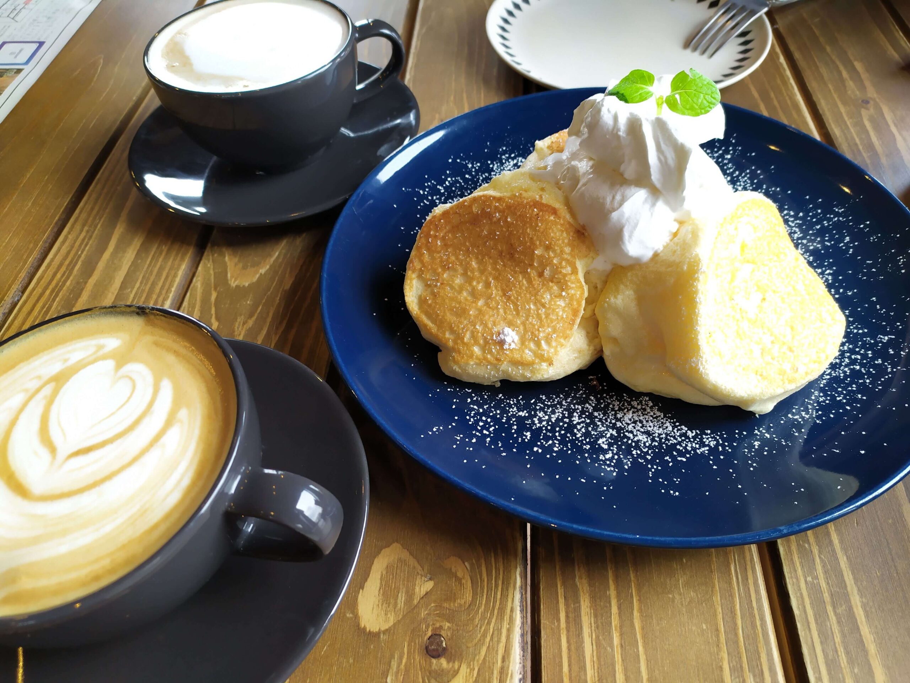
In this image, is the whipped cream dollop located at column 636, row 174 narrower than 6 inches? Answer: yes
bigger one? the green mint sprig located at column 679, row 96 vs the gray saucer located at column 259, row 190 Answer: gray saucer
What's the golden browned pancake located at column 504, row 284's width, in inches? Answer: 3.2
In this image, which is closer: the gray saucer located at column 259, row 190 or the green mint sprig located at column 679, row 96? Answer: green mint sprig
